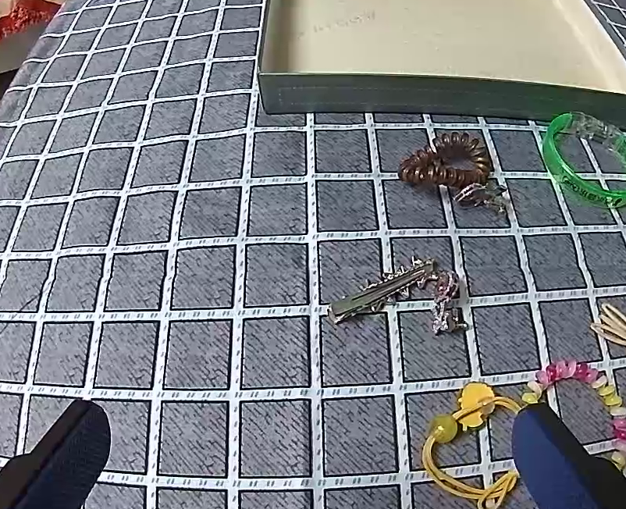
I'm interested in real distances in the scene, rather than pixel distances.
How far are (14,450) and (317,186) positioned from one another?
230 millimetres

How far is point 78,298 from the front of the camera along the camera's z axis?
0.250m

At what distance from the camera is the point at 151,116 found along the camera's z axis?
0.325 meters

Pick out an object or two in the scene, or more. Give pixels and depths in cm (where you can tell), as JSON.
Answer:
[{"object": "empty shallow box", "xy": [447, 100], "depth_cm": 30.1}, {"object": "brown coil hair tie", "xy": [445, 158]}, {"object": "grey checked cloth", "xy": [162, 233], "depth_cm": 27.1}, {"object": "silver hair clip", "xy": [385, 289], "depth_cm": 24.5}, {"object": "yellow hair tie", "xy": [463, 447]}, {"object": "pastel bead bracelet", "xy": [588, 396]}]

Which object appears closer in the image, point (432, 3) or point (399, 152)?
point (399, 152)

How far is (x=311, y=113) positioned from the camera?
31.8 cm

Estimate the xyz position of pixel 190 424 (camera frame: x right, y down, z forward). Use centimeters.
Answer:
(-5.9, 8.1, 21.5)

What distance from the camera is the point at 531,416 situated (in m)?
0.096

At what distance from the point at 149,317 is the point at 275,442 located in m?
0.094

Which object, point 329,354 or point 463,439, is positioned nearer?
point 463,439

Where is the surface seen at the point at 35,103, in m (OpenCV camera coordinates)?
(-0.233, -0.129, 0.343)

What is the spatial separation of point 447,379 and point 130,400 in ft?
0.516

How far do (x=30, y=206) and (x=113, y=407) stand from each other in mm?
159

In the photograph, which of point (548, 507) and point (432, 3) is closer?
point (548, 507)

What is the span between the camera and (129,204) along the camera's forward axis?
28.4 centimetres

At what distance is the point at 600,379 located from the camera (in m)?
0.212

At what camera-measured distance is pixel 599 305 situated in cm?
23.8

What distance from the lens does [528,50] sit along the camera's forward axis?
1.159ft
